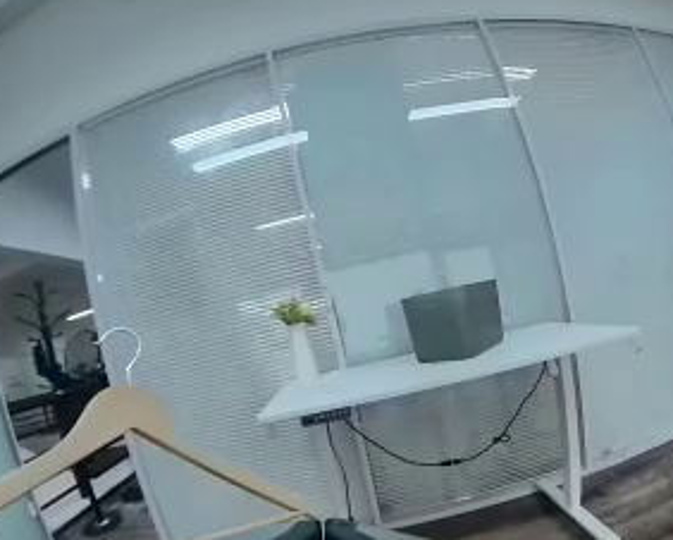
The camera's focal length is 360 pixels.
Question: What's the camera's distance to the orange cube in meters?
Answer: I can't find the orange cube in this picture.

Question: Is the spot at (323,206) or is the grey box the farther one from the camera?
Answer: I think the spot at (323,206).

